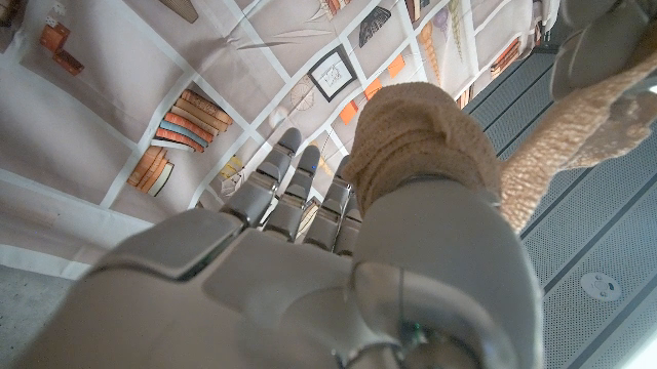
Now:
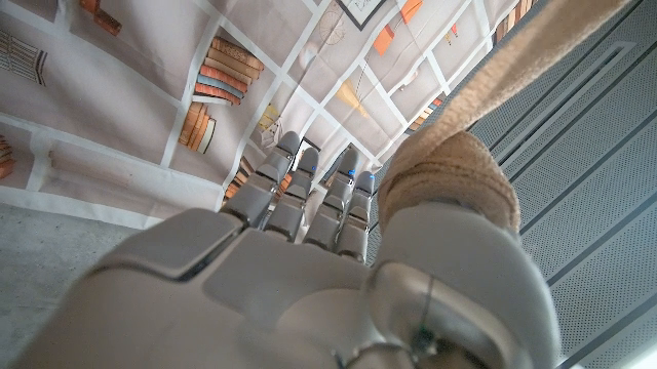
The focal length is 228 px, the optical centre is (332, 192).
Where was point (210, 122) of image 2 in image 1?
[168, 166]
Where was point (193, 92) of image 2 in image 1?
[153, 136]
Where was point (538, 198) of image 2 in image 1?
hidden
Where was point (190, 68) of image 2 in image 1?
[154, 114]
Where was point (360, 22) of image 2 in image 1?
[329, 95]
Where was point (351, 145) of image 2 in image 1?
[314, 198]
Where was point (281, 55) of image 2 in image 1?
[252, 114]
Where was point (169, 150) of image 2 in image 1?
[114, 190]
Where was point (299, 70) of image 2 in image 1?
[268, 128]
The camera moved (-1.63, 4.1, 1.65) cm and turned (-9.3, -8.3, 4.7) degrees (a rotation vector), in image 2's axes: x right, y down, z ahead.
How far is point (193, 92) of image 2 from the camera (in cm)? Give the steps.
Same point in image 1: (153, 136)
Lens distortion: small, but non-square pixels can throw off triangulation
Depth by eye ≈ 51.4 cm
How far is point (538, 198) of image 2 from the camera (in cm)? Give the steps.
Same point in image 1: hidden, so can't triangulate
Depth by eye ≈ 110.4 cm
